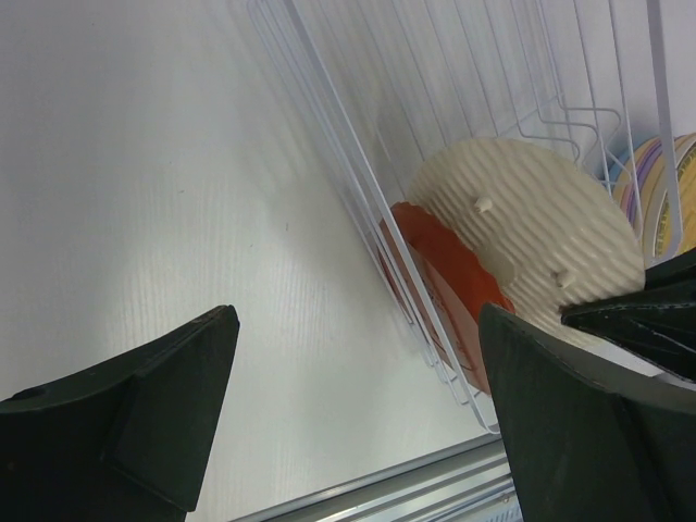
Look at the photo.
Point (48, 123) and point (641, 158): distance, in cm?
60.0 centimetres.
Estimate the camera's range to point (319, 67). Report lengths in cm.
33.3 centimetres.
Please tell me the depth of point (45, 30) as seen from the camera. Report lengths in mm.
253 millimetres.
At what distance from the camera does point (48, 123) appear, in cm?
26.3 centimetres.
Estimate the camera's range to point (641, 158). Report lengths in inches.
20.3 inches.
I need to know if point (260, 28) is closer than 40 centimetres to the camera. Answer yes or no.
Yes.
